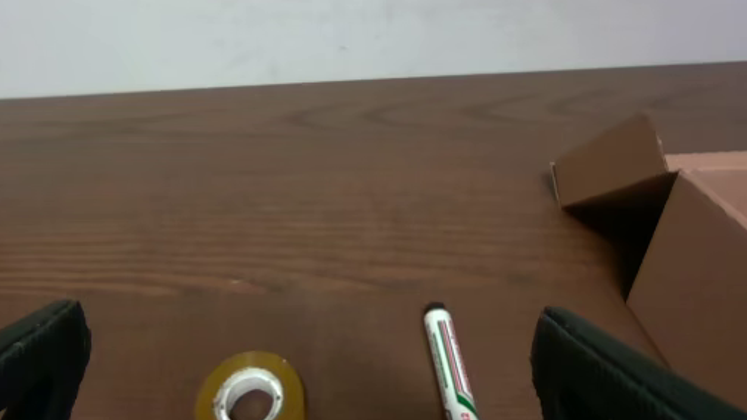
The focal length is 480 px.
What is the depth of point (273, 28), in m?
0.560
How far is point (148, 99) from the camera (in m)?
0.603
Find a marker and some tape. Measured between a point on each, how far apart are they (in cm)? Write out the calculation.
Marker: pixel (438, 320), depth ~ 27.3 cm
Tape: pixel (254, 370), depth ~ 25.2 cm
Offset in the image plane ~ 10.5 cm
Depth offset = 27.3 - 25.2 = 2.1 cm
Total distance = sqrt(offset in the image plane**2 + depth offset**2) = sqrt(10.5**2 + 2.1**2) = 10.7 cm
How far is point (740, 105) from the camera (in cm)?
49.8
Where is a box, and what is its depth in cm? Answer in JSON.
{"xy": [700, 301], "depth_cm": 23.1}
